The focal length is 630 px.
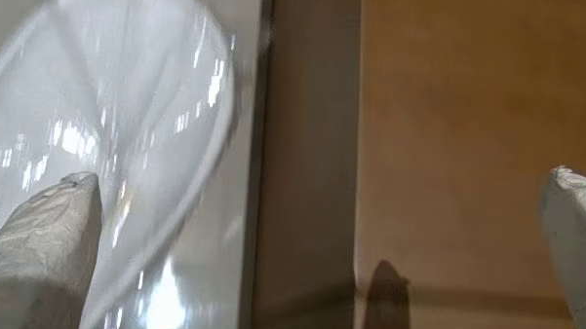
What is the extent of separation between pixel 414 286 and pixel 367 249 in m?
0.017

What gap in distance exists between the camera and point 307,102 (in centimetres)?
23.7

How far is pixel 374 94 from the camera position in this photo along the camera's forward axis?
0.600 feet

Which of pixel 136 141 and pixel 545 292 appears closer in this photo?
pixel 545 292

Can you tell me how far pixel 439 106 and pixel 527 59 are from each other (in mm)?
36

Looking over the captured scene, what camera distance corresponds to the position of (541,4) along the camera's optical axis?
20.8 centimetres

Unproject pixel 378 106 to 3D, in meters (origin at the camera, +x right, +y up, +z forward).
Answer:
(0.025, 0.016, 0.182)

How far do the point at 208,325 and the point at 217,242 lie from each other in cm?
4.1

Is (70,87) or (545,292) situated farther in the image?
(70,87)

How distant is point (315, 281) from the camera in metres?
0.204

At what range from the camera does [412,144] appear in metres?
0.183

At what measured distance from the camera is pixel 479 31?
19.8 cm

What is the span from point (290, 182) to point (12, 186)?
0.120 meters

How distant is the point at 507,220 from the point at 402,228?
34mm

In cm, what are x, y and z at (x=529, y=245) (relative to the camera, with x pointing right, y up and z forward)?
(7.0, -2.4, 18.6)

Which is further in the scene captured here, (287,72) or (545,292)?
(287,72)

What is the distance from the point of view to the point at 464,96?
19.1 cm

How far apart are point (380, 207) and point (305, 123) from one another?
0.070 metres

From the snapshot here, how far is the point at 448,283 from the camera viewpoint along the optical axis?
0.176 m

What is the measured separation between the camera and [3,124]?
0.906 ft

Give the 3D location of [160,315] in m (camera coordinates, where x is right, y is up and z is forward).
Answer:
(-0.061, -0.071, 0.288)
